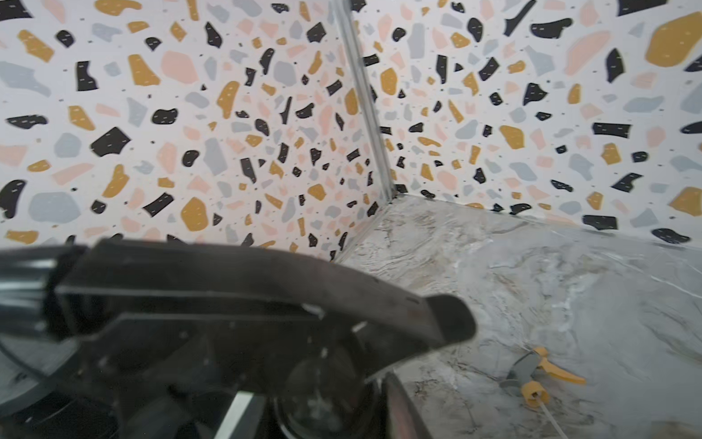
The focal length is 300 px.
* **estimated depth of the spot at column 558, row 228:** 69.4 cm
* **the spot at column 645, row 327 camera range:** 49.8 cm
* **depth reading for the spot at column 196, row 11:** 54.2 cm
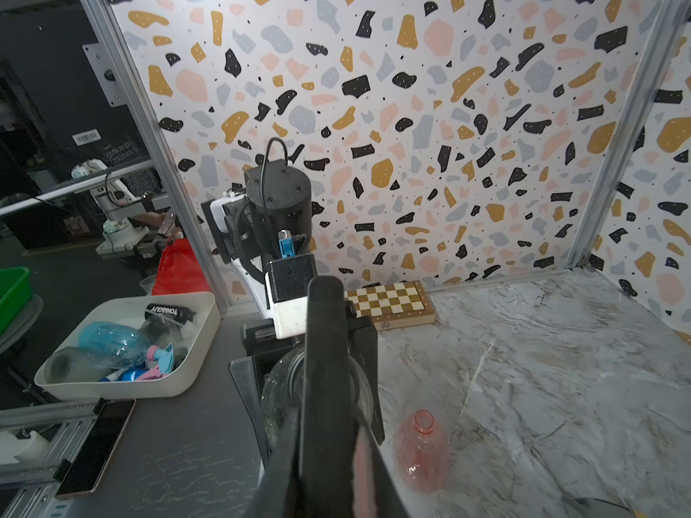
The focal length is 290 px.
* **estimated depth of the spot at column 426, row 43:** 58.2 cm
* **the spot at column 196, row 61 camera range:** 54.3 cm
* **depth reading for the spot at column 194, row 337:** 70.0 cm
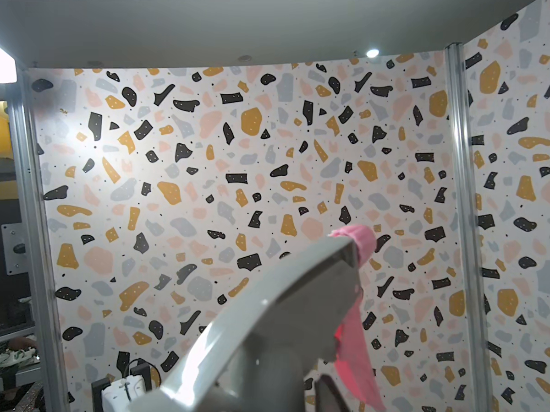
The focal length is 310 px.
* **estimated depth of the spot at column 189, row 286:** 70.9 cm
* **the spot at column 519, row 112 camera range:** 69.1 cm
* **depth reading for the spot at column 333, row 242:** 9.5 cm
